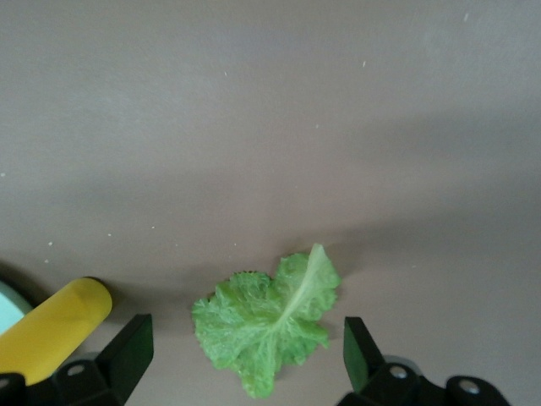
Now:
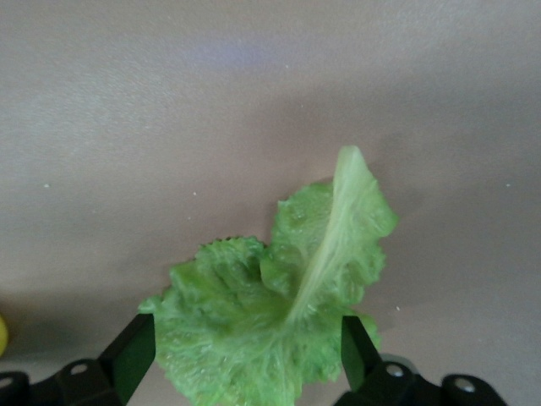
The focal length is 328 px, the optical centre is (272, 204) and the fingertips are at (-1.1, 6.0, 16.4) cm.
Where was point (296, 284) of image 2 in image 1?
[284, 304]
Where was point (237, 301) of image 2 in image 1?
[250, 308]
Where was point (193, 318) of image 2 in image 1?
[224, 314]
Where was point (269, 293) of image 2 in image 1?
[269, 307]
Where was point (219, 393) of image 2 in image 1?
[231, 360]
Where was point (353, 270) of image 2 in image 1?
[317, 301]
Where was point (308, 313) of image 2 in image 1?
[288, 321]
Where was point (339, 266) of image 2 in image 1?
[308, 298]
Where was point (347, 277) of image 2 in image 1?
[312, 305]
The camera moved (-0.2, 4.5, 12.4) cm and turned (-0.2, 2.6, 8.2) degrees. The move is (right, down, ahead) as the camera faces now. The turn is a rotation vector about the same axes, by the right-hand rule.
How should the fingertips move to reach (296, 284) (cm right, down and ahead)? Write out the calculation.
In image 1: (284, 304)
Lens distortion: small
Corrected for the turn = (284, 304) rotated by (0.2, -2.6, -8.2) degrees = (283, 301)
Disparity in y = 301 - 284 = 17 px
Pixels from centre = 301 - 204 = 97 px
Depth = (focal length × move down - pixels from centre × move ahead) / disparity = (328 × 4.5 - 97 × 12.4) / 17 = (1476 - 1202.8) / 17 = 273.2 / 17 = 16.1 cm
Right of the camera = (x - centre x) × depth / focal length = (296 - 272) × 16.1 / 328 = 1.2 cm
Down from the camera = (y - centre y) × depth / focal length = (284 - 204) × 16.1 / 328 = 3.9 cm
From the fingertips = (right, down, depth) - fingertips = (1.2, 3.9, 16.1) - (-1.1, 6.0, 16.4) = (2.3, -2.1, -0.3) cm
Between the fingers? no
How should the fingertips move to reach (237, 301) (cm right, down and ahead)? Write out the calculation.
In image 1: (250, 308)
Lens distortion: small
Corrected for the turn = (250, 308) rotated by (0.2, -2.6, -8.2) degrees = (250, 310)
Disparity in x = 250 - 237 = 13 px
Pixels from centre = 250 - 272 = -22 px
Depth = (focal length × move right - pixels from centre × move ahead) / disparity = (328 × (-0.2) - (-22) × 12.4) / 13 = (-65.6 - (-272.8)) / 13 = 207.2 / 13 = 15.9 cm
Right of the camera = (x - centre x) × depth / focal length = (237 - 272) × 15.9 / 328 = -1.7 cm
Down from the camera = (y - centre y) × depth / focal length = (301 - 204) × 15.9 / 328 = 4.7 cm
From the fingertips = (right, down, depth) - fingertips = (-1.7, 4.7, 15.9) - (-1.1, 6.0, 16.4) = (-0.6, -1.3, -0.5) cm
Between the fingers? maybe
